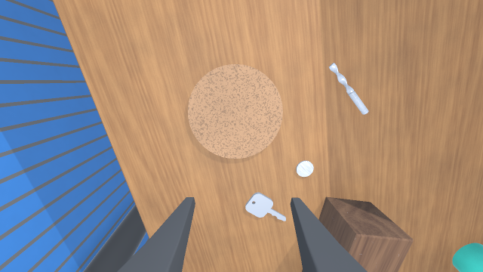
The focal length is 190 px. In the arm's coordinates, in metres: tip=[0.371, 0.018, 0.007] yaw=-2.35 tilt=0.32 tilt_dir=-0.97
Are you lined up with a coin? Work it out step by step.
Coin: pixel (304, 168)
Where the gripper would land: (238, 158)
Error right in the image ≈ 0.075 m
Error up in the image ≈ -0.013 m
Image right, in the arm's axes = (cos(yaw), sin(yaw)) = (cos(-2.35), sin(-2.35)) = (-0.703, -0.711)
Image up, in the arm's axes = (-sin(yaw), cos(yaw)) = (0.711, -0.703)
Move = error right * image right + error up * image up = 0.075 * (-0.703, -0.711) + (-0.013) * (0.711, -0.703) = (-0.062, -0.044) m
New position = tip + move = (0.371, 0.018) + (-0.062, -0.044) = (0.309, -0.026) m
Distance to move = sqrt((-0.062)^2 + (-0.044)^2) = 0.076 m
Lined up (within 0.02 m)? 0.076 >= 0.02, so no
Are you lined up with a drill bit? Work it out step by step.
Drill bit: pixel (349, 90)
Where the gripper would land: (238, 158)
Error right in the image ≈ 0.113 m
Error up in the image ≈ 0.074 m
Image right, in the arm's axes = (cos(yaw), sin(yaw)) = (cos(-2.35), sin(-2.35)) = (-0.703, -0.711)
Image up, in the arm's axes = (-sin(yaw), cos(yaw)) = (0.711, -0.703)
Move = error right * image right + error up * image up = 0.113 * (-0.703, -0.711) + 0.074 * (0.711, -0.703) = (-0.027, -0.132) m
New position = tip + move = (0.371, 0.018) + (-0.027, -0.132) = (0.344, -0.114) m
Distance to move = sqrt((-0.027)^2 + (-0.132)^2) = 0.135 m
Lined up (within 0.02 m)? 0.135 >= 0.02, so no
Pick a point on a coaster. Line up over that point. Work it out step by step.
Coaster: pixel (235, 111)
Where the gripper would land: (238, 158)
Error right in the image ≈ -0.004 m
Error up in the image ≈ 0.054 m
Image right, in the arm's axes = (cos(yaw), sin(yaw)) = (cos(-2.35), sin(-2.35)) = (-0.703, -0.711)
Image up, in the arm's axes = (-sin(yaw), cos(yaw)) = (0.711, -0.703)
Move = error right * image right + error up * image up = -0.004 * (-0.703, -0.711) + 0.054 * (0.711, -0.703) = (0.041, -0.035) m
New position = tip + move = (0.371, 0.018) + (0.041, -0.035) = (0.412, -0.017) m
Distance to move = sqrt(0.041^2 + (-0.035)^2) = 0.054 m
Lined up before moving (within 0.02 m)? 0.054 >= 0.02, so no
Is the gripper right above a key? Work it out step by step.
Key: pixel (262, 206)
Where the gripper would land: (238, 158)
Error right in the image ≈ 0.028 m
Error up in the image ≈ -0.061 m
Image right, in the arm's axes = (cos(yaw), sin(yaw)) = (cos(-2.35), sin(-2.35)) = (-0.703, -0.711)
Image up, in the arm's axes = (-sin(yaw), cos(yaw)) = (0.711, -0.703)
Move = error right * image right + error up * image up = 0.028 * (-0.703, -0.711) + (-0.061) * (0.711, -0.703) = (-0.063, 0.023) m
New position = tip + move = (0.371, 0.018) + (-0.063, 0.023) = (0.308, 0.041) m
Distance to move = sqrt((-0.063)^2 + 0.023^2) = 0.067 m
Lined up (within 0.02 m)? 0.067 >= 0.02, so no
